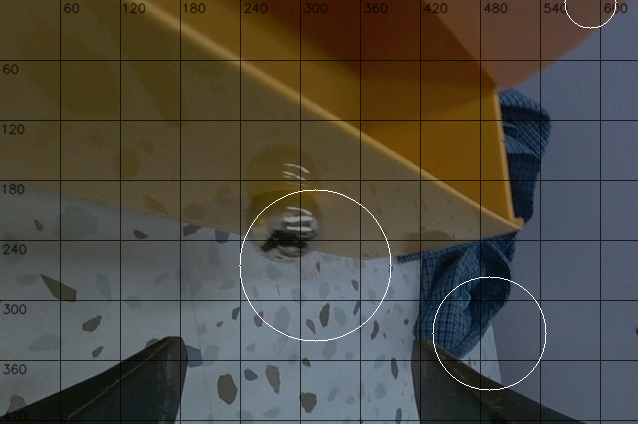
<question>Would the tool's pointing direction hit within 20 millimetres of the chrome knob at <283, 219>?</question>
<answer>nope</answer>
